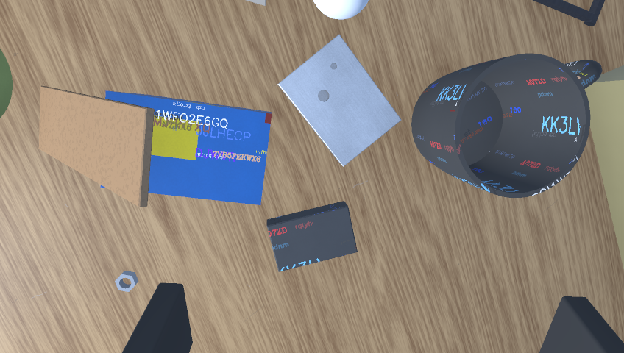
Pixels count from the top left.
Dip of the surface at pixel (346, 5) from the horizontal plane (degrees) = 49 degrees
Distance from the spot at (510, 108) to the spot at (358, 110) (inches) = 4.4 inches
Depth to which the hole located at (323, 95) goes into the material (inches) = 0.3 inches
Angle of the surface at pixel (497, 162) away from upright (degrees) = 5 degrees
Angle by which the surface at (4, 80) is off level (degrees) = 86 degrees
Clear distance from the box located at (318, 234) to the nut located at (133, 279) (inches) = 4.1 inches
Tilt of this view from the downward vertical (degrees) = 12 degrees
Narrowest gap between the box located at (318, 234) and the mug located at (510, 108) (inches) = 2.6 inches
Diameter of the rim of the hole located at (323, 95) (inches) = 0.3 inches
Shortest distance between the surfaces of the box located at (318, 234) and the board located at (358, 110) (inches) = 1.1 inches
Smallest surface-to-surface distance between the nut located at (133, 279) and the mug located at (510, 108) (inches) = 9.0 inches
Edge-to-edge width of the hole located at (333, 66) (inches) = 0.2 inches
